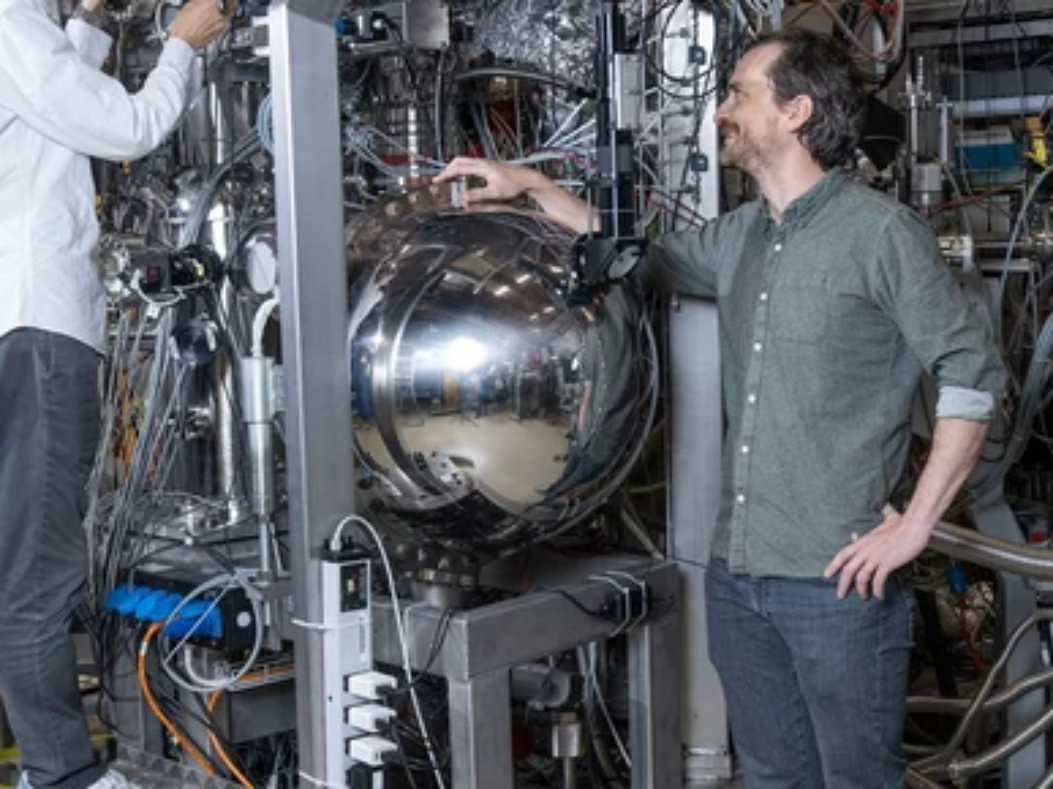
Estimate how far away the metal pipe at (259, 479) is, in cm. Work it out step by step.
Edges: (259, 354), (262, 572)
Actual size ~ 32.9 cm
Size in the image = sqrt((262 - 259)**2 + (572 - 354)**2) = 218 px
Focal length ~ 1670 px
Depth = focal length * actual size / size in the image = 1670 * 32.9 / 218 = 252.0 cm
